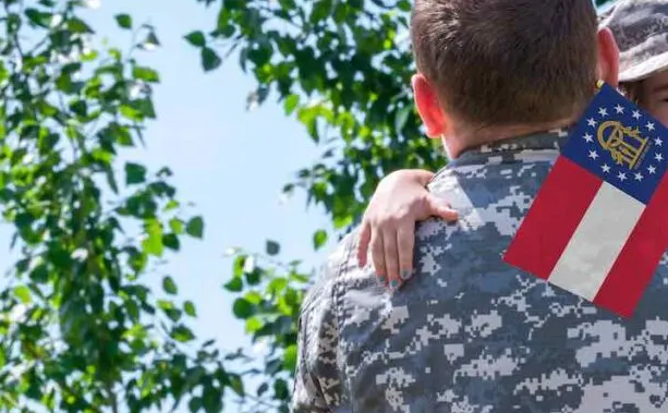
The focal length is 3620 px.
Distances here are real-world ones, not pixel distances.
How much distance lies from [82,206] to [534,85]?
24.2ft

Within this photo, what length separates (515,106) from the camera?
3.55 m

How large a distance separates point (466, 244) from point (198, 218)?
7304mm

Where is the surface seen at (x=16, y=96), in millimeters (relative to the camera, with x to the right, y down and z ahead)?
(-961, -334, 10995)

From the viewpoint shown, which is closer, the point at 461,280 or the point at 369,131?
the point at 461,280

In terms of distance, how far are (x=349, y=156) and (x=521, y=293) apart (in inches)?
307

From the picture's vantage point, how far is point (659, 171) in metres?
3.63

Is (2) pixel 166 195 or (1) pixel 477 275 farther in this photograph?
(2) pixel 166 195

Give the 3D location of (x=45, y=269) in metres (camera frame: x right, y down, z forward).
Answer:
(-0.86, 0.19, 10.80)

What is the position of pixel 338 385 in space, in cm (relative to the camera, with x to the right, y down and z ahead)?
(0, 18, 367)

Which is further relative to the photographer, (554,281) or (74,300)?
(74,300)

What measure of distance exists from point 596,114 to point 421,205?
20cm

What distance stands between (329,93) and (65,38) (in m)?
0.82

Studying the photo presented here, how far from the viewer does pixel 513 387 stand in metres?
3.43

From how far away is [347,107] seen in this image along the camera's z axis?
34.9ft

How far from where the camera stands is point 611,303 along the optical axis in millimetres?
3442

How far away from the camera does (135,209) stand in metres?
10.7

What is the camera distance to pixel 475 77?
3.53m

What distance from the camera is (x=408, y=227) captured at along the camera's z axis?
3.55 meters

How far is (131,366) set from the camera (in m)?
11.0

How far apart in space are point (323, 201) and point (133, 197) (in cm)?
74
